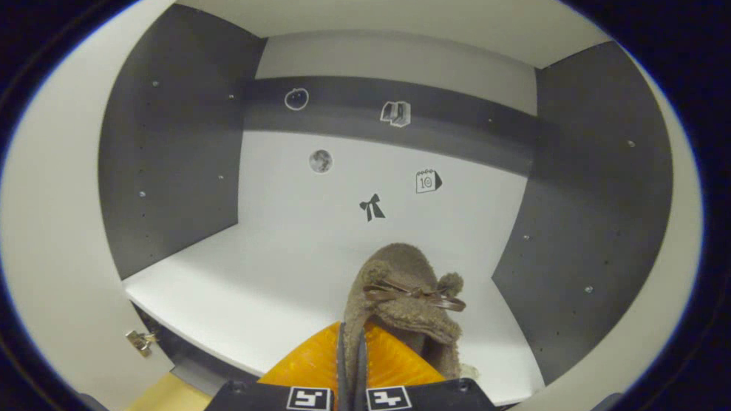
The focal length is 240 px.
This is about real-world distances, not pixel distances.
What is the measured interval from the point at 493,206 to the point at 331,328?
321 mm

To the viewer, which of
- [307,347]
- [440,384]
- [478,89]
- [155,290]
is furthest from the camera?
[478,89]

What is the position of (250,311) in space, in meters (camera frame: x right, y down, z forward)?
(-0.118, 0.122, 0.199)

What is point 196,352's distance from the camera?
0.813 ft

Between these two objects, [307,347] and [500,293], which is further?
[500,293]

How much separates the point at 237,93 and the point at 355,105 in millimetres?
211

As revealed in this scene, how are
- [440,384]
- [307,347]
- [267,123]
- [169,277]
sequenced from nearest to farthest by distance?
[440,384] < [307,347] < [169,277] < [267,123]

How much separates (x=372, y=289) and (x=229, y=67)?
42.1 centimetres

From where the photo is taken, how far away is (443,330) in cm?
11.9

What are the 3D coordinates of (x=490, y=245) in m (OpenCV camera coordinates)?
(0.211, 0.070, 0.351)

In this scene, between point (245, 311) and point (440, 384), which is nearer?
point (440, 384)

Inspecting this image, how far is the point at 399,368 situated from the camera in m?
0.079

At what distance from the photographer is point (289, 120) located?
36.6cm

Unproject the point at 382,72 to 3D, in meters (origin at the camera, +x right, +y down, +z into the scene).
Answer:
(0.032, -0.244, 0.323)

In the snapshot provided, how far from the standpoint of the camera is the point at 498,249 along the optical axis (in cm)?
34.8

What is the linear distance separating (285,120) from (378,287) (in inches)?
13.71

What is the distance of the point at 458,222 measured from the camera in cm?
35.5

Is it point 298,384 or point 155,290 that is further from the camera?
point 155,290

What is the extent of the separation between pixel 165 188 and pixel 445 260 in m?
0.447

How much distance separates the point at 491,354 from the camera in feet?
0.576

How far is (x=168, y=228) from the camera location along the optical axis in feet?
0.805

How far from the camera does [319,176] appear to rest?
378 millimetres

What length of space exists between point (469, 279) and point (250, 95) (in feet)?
1.805
